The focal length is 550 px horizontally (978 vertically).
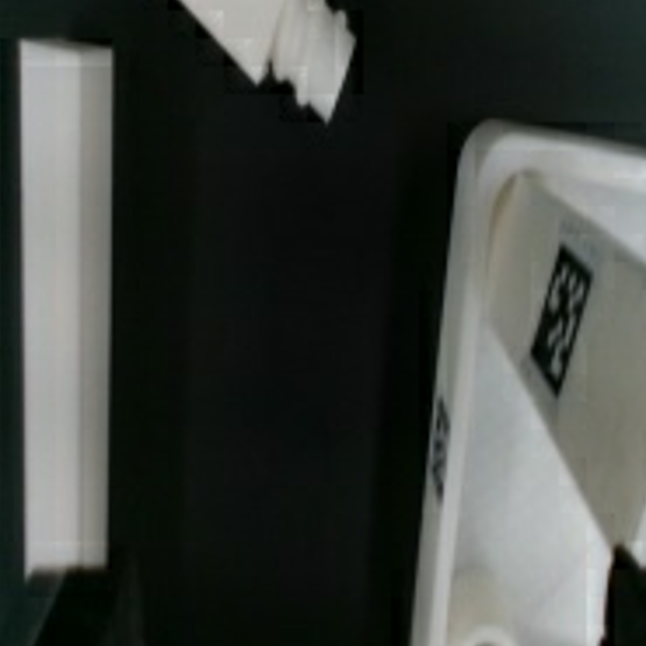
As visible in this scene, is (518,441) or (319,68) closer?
(319,68)

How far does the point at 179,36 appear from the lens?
0.708 feet

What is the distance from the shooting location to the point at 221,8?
18.4 centimetres

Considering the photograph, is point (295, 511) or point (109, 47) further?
point (295, 511)

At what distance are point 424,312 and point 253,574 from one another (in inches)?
4.02

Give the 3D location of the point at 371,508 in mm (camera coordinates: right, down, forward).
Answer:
(22, 47, 247)

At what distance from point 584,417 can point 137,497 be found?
0.618 feet

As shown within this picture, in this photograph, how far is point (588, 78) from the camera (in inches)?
8.48

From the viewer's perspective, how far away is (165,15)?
0.215 metres

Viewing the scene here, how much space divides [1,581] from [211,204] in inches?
5.42

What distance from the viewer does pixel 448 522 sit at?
0.215m

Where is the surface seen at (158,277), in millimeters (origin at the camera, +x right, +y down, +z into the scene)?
(-68, -11, 231)

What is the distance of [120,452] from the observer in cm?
24.3

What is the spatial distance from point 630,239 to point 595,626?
0.103 m

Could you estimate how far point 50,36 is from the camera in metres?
0.217

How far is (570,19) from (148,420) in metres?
0.196

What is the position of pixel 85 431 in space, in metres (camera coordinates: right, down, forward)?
(-0.093, 0.024, 0.221)

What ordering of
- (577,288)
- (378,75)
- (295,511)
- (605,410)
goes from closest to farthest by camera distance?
(605,410)
(577,288)
(378,75)
(295,511)

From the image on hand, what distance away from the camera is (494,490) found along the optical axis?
0.243m

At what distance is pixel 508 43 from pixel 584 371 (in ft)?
0.354

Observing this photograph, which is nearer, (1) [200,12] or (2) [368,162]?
(1) [200,12]

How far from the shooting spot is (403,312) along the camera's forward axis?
23.2cm

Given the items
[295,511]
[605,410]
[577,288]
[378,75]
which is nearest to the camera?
[605,410]
